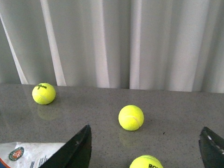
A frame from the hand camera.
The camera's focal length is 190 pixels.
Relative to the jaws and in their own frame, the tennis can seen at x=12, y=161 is 8.9 inches to the left, 8.7 inches down and 6.1 inches forward.
